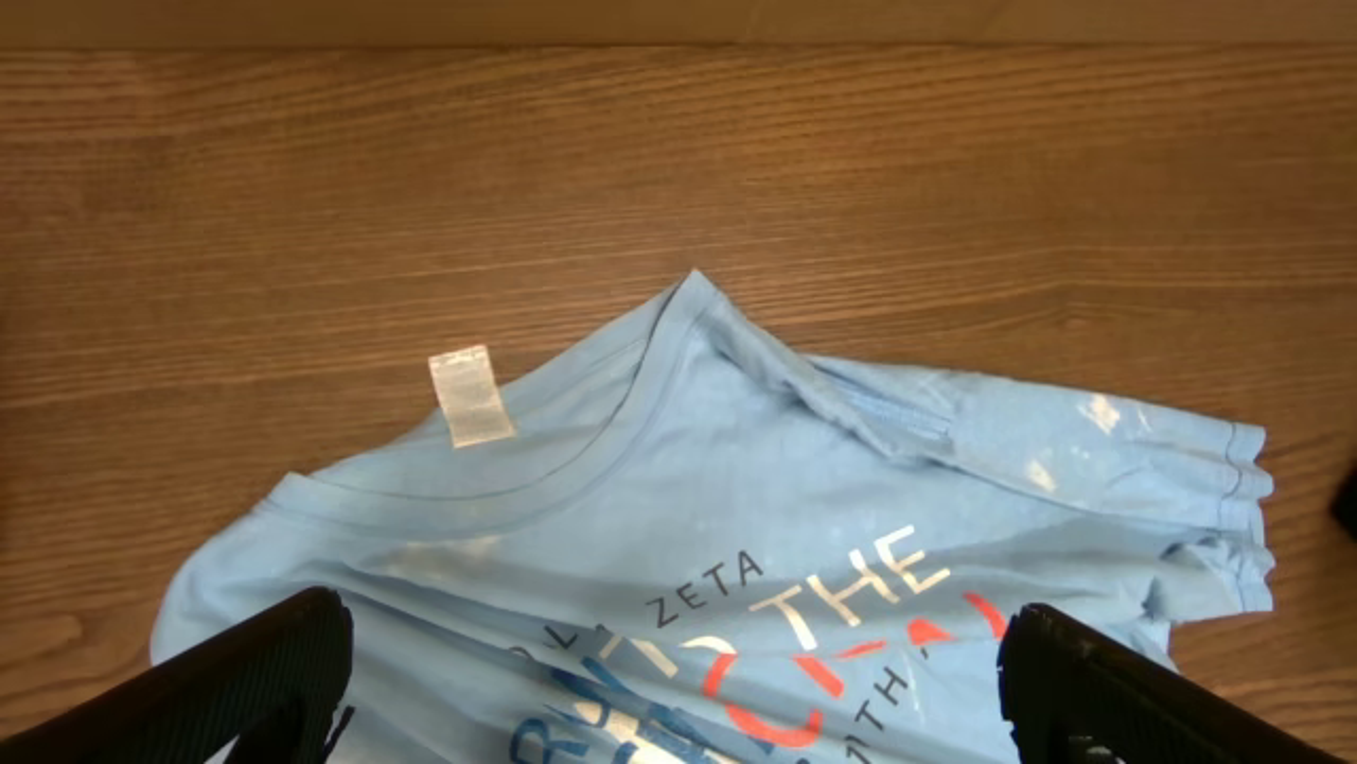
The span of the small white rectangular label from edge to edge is 1.0 inches.
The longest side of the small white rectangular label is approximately 1.8 inches.
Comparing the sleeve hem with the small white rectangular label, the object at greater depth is the sleeve hem.
